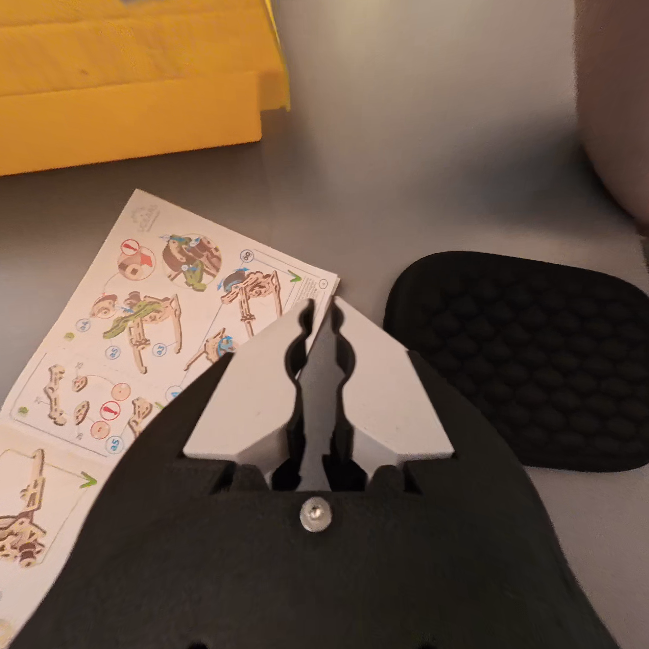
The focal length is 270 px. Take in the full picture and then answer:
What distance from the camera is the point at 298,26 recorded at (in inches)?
7.84

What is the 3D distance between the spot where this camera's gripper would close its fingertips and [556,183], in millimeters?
201

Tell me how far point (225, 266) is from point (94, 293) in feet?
0.25

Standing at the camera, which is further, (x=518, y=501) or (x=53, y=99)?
(x=53, y=99)

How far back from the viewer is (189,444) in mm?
66

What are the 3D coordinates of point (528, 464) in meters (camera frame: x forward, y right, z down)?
(0.157, 0.118, 0.081)

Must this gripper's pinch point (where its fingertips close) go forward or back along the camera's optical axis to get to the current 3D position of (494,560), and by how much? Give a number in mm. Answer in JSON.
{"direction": "back", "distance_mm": 108}

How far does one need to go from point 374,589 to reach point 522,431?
0.512 ft

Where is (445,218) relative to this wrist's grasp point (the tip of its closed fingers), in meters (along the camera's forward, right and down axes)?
(0.037, 0.085, -0.059)

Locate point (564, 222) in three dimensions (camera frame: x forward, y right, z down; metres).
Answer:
(0.198, 0.174, -0.074)

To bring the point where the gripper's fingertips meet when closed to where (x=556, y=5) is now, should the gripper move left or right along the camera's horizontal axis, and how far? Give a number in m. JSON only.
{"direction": "right", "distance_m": 0.191}

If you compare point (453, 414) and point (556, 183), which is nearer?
point (453, 414)

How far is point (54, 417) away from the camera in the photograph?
0.494 ft

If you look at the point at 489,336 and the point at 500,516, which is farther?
the point at 489,336

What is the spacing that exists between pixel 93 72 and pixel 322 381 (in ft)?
0.59

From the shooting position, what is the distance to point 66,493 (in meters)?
0.15

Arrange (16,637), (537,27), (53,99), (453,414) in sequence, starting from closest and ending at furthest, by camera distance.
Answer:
(16,637), (453,414), (53,99), (537,27)

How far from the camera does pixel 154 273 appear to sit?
16.7 cm

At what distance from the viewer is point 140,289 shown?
0.17 m

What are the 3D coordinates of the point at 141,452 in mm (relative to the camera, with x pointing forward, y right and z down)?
(65, -44, 30)

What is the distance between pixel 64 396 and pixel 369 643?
0.626ft

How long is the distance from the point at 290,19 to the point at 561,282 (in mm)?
264

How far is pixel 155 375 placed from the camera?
0.520 ft

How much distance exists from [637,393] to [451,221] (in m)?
0.15

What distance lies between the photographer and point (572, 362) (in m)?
0.16

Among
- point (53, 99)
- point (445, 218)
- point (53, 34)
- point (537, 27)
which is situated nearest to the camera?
point (53, 34)

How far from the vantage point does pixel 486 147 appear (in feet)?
0.66
